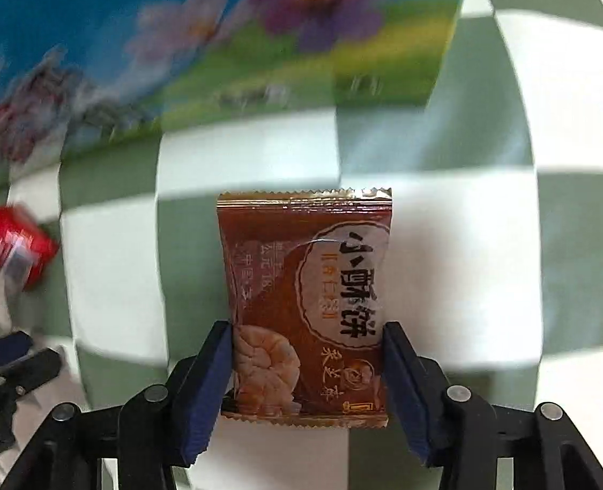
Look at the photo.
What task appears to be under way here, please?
Grasping a small snack packet

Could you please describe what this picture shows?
A black two-fingered gripper is positioned around a small brown snack packet with Chinese writing, on a green and white checked surface with a colourful flower-printed item at the top and a red object at the left.

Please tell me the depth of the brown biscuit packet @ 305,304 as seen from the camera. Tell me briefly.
Roughly 10.6 cm.

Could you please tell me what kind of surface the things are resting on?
A green and white checked surface

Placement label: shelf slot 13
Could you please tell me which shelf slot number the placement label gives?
The label gives shelf slot 13.

